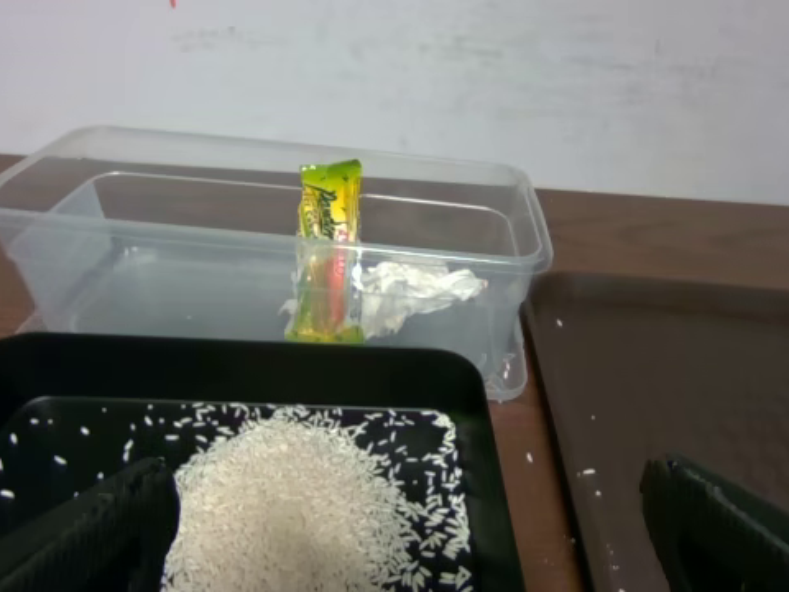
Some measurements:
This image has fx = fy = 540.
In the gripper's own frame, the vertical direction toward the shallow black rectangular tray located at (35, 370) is down.
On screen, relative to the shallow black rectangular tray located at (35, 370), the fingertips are lower.
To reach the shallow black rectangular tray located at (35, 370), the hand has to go left.
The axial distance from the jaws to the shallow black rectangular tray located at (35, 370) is 17.6 centimeters.
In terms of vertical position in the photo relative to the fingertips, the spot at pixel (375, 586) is further down.
